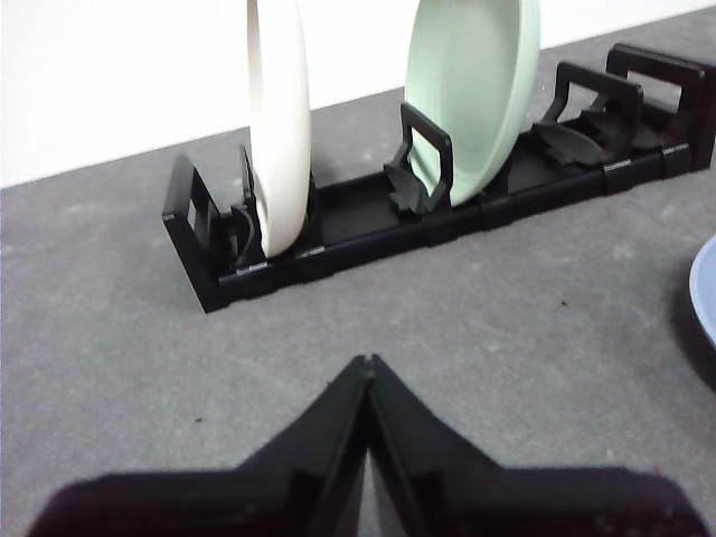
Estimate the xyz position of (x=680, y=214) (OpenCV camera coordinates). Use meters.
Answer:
(0.220, -0.039, 0.358)

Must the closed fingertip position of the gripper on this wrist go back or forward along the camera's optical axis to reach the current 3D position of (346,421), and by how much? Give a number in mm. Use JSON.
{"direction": "back", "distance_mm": 29}

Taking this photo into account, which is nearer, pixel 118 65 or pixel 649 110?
pixel 649 110

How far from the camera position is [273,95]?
274mm

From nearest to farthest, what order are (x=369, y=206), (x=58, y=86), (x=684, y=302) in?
(x=684, y=302) → (x=369, y=206) → (x=58, y=86)

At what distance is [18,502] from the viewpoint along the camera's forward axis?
25.5 cm

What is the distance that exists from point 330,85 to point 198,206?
0.39 meters

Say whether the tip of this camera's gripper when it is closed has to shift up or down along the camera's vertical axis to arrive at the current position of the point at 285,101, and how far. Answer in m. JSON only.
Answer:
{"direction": "up", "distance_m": 0.121}

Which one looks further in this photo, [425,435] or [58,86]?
[58,86]

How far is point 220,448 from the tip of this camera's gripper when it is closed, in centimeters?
17.0

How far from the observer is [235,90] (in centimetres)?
69.9

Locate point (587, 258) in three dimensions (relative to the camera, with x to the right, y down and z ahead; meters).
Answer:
(0.145, -0.007, 0.335)

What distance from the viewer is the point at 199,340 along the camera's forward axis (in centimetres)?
33.7

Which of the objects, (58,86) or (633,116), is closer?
(633,116)

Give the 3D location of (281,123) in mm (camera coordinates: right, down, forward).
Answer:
(-47, -81, 282)

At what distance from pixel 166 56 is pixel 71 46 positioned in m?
0.11

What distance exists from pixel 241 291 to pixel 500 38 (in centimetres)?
25.2

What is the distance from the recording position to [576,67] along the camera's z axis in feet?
1.40

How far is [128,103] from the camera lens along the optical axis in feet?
2.22

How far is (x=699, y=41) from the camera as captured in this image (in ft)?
2.15

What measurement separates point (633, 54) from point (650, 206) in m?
0.14

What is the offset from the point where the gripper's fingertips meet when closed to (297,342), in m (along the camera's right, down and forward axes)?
(-0.045, 0.017, 0.195)

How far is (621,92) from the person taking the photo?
0.38 metres

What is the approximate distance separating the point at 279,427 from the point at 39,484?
126 mm

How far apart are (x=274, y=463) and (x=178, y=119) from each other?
709 mm

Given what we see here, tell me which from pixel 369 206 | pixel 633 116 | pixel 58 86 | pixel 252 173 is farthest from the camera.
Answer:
pixel 58 86

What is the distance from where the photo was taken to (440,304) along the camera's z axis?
32.4 centimetres
